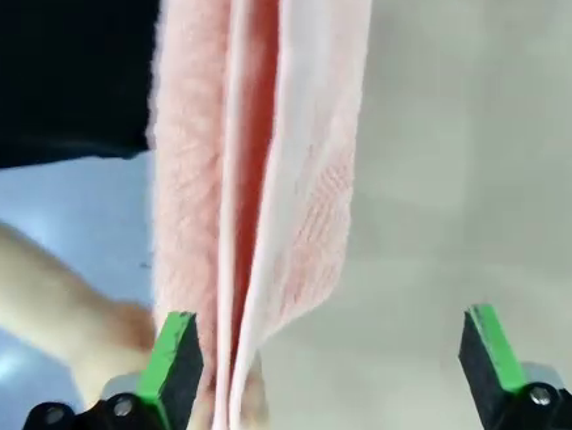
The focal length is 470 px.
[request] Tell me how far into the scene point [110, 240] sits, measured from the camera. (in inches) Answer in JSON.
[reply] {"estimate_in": 72.0}
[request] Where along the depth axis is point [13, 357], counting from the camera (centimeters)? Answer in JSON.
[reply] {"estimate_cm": 223.4}
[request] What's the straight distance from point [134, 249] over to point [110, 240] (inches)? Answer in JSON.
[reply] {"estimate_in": 4.7}
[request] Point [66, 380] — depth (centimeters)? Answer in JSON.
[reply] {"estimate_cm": 211.4}
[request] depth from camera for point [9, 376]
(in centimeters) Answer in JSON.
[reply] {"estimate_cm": 229.0}
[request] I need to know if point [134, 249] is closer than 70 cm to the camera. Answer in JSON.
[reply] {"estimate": false}
